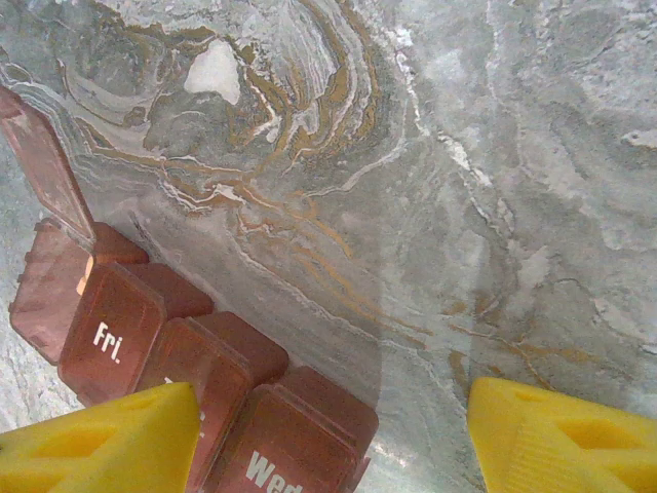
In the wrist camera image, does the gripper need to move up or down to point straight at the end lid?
up
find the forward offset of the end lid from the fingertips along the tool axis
35 millimeters
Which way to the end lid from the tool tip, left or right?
left
